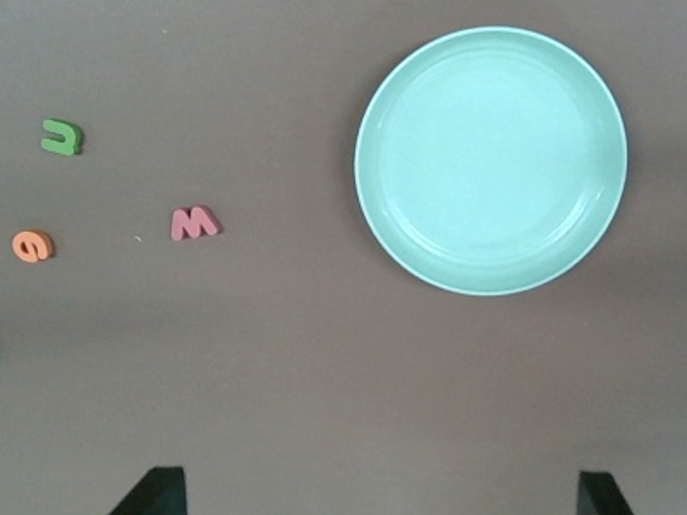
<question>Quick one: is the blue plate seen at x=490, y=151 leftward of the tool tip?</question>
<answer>no</answer>
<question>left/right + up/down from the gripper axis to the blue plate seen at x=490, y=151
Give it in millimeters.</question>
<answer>Right 58 millimeters; up 90 millimeters.</answer>
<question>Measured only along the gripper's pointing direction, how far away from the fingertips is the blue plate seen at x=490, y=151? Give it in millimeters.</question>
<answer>Approx. 348 millimeters.</answer>
